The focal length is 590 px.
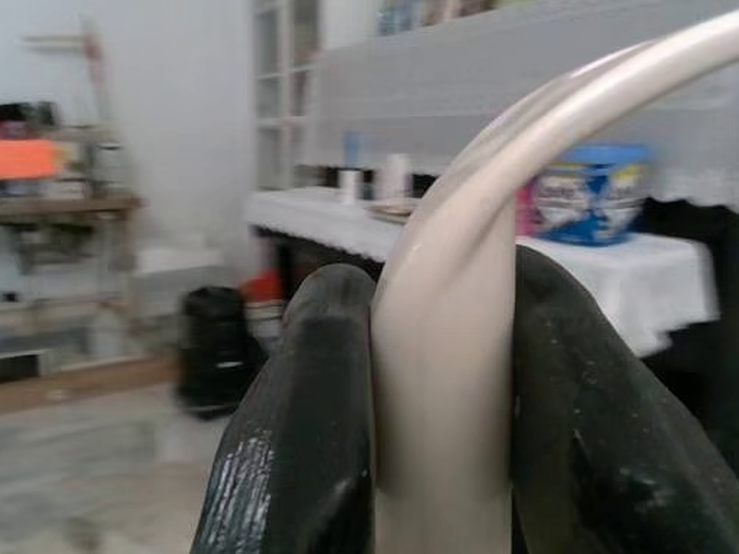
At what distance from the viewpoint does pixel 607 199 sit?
0.986 meters

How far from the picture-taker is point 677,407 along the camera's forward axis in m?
0.065

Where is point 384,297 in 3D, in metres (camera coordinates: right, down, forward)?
(0.002, 0.002, 0.074)

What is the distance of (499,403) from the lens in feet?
0.254

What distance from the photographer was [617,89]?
0.210ft

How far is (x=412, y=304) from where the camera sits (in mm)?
72

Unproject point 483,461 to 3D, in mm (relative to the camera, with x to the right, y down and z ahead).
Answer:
(15, 25, 80)

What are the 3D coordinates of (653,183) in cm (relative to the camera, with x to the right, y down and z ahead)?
(50.7, -16.7, 107.4)

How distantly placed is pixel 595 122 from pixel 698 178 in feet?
3.613

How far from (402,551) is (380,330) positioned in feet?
0.109

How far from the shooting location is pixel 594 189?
987 mm

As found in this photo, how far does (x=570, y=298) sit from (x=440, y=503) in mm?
33

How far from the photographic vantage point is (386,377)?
77mm

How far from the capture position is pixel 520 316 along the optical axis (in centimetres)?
7.5

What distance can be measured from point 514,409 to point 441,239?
0.025m

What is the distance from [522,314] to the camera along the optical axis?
7.4cm
